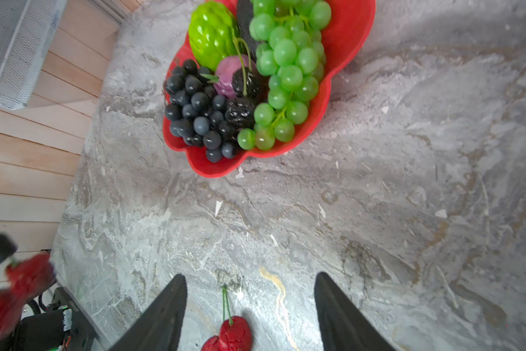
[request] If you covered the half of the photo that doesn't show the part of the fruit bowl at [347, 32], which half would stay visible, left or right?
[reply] Right.
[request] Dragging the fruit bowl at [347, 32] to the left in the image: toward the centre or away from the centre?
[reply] Toward the centre.
